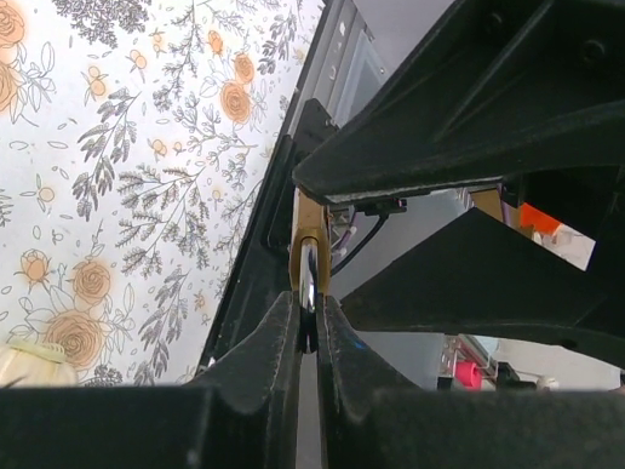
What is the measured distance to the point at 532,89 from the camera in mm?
125

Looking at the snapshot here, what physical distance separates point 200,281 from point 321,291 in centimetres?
27.7

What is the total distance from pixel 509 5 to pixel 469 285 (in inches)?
3.68

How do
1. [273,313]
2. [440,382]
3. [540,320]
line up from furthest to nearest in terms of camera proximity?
[440,382]
[540,320]
[273,313]

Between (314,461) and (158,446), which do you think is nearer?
(158,446)

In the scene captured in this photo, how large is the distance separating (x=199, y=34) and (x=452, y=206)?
0.615m

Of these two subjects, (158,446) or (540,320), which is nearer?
(158,446)

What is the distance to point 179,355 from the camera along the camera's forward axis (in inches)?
14.89

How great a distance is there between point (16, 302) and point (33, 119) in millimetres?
116

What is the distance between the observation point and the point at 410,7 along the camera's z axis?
64.9 centimetres

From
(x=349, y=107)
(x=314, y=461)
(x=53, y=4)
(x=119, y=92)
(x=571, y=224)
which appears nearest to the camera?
(x=571, y=224)

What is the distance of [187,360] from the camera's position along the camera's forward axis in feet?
1.257

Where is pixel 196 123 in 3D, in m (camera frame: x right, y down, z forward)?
(-0.101, -0.097, 0.416)

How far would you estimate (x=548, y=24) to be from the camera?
0.125m

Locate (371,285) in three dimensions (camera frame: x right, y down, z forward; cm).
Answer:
(2.3, 2.0, 18.6)

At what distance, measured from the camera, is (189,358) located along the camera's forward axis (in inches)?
15.19

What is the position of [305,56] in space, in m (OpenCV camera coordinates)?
(-0.008, -0.209, 0.562)

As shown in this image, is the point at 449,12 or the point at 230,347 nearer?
the point at 449,12

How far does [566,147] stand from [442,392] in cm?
9.3

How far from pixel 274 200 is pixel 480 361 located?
0.666 meters

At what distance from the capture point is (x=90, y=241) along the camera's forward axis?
1.072 feet

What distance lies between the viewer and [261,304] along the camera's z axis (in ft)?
1.525

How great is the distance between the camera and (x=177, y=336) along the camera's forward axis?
1.239ft
